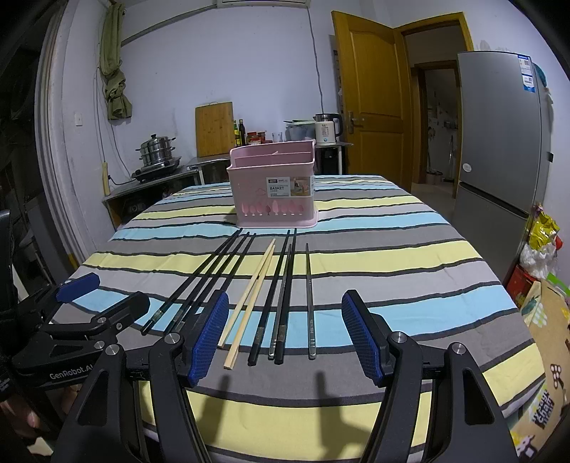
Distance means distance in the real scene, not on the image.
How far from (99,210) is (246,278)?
143.7 centimetres

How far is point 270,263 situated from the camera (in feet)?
0.951

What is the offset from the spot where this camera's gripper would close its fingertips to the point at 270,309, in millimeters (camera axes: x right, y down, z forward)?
(-15, 36, 88)

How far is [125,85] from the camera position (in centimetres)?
107.8

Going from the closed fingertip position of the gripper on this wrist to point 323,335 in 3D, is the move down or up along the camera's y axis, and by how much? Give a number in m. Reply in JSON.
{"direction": "down", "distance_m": 0.050}

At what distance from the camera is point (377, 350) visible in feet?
0.220

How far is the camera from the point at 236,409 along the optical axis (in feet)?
0.407

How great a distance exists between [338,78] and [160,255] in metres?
2.131

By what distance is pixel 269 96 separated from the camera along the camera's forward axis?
1563 millimetres

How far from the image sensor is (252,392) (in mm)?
137

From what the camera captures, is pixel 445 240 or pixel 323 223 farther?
pixel 323 223

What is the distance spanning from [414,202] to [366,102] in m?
1.526

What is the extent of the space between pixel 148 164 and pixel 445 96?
409.2 centimetres

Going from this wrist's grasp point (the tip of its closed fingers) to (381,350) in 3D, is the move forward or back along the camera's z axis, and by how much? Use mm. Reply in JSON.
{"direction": "back", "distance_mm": 64}

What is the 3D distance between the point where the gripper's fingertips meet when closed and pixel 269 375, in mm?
77

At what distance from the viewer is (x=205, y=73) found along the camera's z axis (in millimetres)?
1331

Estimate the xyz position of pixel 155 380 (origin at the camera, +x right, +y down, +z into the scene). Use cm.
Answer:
(-4.0, 4.4, 4.9)

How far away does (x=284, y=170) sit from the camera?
32.9 centimetres

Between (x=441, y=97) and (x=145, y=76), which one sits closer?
(x=145, y=76)

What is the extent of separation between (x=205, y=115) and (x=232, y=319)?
175.7 cm

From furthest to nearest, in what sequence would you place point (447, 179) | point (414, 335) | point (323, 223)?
1. point (447, 179)
2. point (323, 223)
3. point (414, 335)

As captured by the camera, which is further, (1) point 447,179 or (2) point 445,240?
(1) point 447,179

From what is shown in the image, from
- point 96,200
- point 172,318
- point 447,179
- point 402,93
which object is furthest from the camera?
point 447,179

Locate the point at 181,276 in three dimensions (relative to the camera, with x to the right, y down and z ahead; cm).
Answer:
(-14.1, 5.2, 27.6)

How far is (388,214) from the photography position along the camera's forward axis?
1.207ft

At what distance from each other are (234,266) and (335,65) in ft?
7.083

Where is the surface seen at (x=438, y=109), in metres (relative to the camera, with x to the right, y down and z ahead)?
(2.644, -2.219, 2.554)
